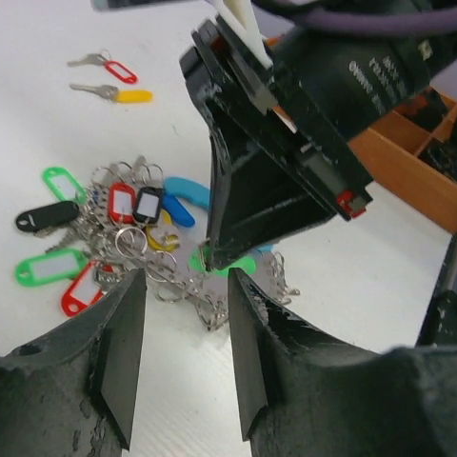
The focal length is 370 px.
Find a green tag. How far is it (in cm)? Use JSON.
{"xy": [50, 267], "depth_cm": 26.2}
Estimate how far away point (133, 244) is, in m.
0.28
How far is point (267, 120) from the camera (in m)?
0.15
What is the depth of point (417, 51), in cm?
13.8
